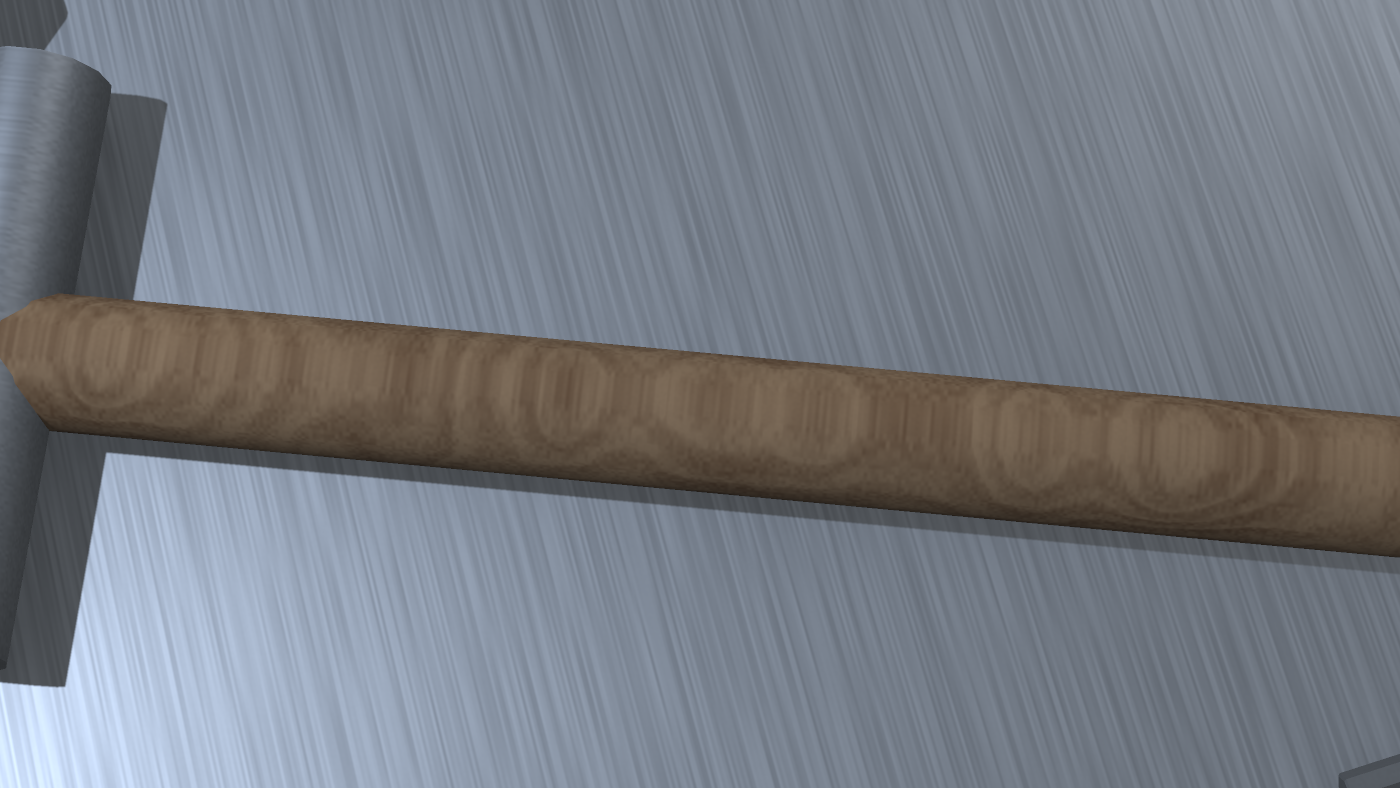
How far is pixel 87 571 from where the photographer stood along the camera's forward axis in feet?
1.622

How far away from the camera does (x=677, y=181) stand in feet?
1.699

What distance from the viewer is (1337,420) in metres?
0.478

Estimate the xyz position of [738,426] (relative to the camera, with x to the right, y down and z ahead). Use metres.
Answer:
(0.007, 0.006, 0.476)

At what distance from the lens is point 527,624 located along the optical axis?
0.491m

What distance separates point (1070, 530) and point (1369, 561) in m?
0.054

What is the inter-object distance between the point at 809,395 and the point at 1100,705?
0.076 meters

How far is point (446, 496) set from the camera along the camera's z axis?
1.635 feet

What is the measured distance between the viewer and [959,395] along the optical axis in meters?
0.479

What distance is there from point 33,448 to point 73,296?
0.093 ft

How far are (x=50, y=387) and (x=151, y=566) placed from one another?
0.038 metres

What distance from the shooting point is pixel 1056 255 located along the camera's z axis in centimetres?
51.2

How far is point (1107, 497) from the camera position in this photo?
1.560ft

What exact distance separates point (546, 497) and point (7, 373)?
98 millimetres

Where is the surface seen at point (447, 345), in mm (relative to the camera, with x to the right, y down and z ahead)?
(-44, -9, 483)

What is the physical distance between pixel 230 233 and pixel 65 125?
0.037m

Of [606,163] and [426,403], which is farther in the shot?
[606,163]

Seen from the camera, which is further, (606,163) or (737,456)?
(606,163)

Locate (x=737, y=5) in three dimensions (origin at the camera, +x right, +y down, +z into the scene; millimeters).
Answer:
(7, -75, 529)

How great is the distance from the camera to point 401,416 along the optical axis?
1.571 ft
